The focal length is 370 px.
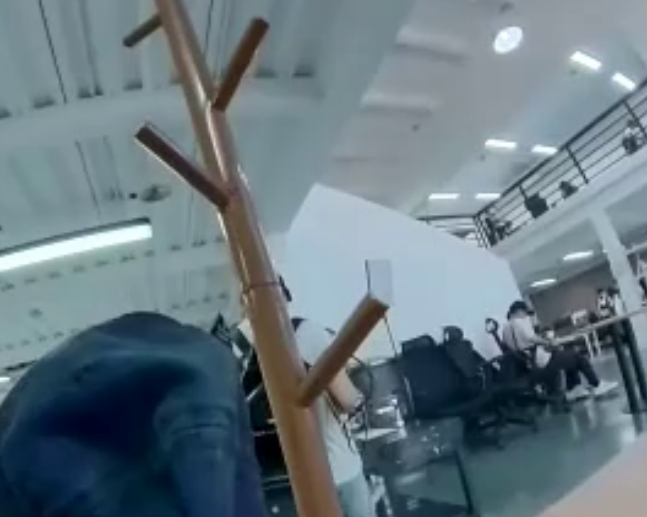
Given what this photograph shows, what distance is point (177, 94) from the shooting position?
193.2 cm

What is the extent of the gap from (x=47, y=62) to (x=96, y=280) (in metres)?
2.439

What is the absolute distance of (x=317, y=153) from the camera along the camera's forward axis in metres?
2.620

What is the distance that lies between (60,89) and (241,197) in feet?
6.507

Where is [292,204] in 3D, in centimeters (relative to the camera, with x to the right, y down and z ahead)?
(-24.1, -44.4, 314.3)

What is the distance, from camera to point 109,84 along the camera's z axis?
1757 mm

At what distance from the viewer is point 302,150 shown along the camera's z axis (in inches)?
105.21

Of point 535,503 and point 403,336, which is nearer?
point 535,503

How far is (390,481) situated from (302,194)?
2162mm

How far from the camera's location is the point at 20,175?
188.7 centimetres

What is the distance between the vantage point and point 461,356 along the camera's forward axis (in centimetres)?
364.7

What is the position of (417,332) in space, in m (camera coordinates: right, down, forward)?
(1.045, 0.760, 4.095)

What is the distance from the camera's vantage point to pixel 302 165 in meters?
2.770

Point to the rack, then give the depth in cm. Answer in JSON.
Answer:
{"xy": [251, 275], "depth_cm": 28.6}

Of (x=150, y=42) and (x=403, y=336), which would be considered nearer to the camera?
(x=150, y=42)

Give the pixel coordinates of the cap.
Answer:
(126, 447)

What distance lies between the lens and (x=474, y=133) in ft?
26.695

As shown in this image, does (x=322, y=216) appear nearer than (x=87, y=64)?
No

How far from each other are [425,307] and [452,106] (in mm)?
5152
